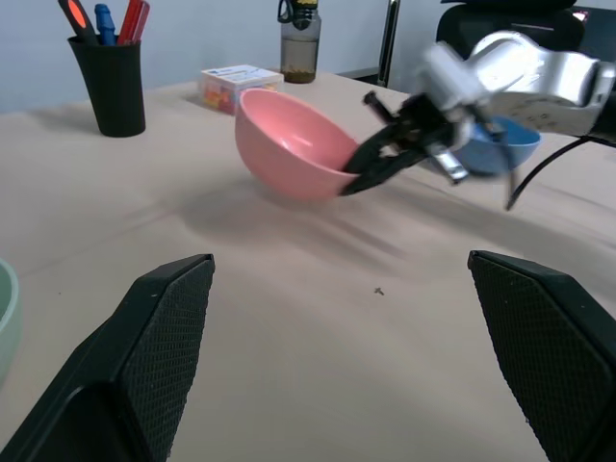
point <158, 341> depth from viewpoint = 6.7 centimeters
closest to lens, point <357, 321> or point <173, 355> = point <173, 355>
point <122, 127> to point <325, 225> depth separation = 15.0 centimeters
